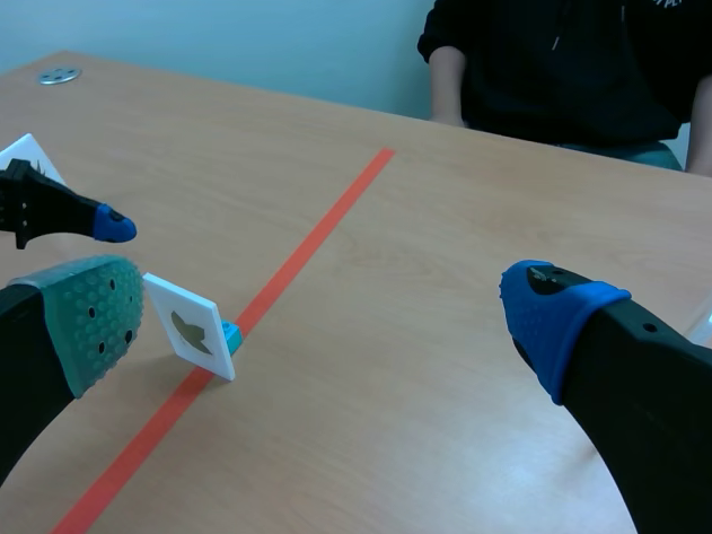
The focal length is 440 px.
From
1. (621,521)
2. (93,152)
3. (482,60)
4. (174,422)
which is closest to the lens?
(621,521)

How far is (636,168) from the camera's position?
21.61 inches

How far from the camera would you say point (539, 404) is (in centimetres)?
34.5

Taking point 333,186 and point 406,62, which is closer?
point 333,186

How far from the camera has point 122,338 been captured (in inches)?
4.21

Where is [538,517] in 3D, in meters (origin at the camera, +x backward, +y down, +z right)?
(-0.292, 0.169, 0.123)

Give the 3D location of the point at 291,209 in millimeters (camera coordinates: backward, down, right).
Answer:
(-522, -68, -75)

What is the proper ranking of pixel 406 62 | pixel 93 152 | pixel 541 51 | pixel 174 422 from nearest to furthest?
pixel 174 422
pixel 93 152
pixel 541 51
pixel 406 62

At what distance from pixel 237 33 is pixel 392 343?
824 millimetres

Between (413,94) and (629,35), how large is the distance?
515 millimetres

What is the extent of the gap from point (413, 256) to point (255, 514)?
274mm

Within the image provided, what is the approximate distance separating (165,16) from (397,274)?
799 mm

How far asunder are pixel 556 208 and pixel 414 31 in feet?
2.142

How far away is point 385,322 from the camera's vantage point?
0.407 m

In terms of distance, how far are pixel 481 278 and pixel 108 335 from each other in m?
0.382

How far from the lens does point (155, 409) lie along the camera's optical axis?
0.356 metres

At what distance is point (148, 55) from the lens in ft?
3.062

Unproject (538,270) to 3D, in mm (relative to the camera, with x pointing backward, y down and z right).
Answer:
(-96, 1, 40)

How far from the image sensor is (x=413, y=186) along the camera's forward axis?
542mm

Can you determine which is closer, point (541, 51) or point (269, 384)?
point (269, 384)

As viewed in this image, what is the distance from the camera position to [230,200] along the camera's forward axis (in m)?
0.538

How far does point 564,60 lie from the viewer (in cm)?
67.3

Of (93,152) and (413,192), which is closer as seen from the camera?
(413,192)
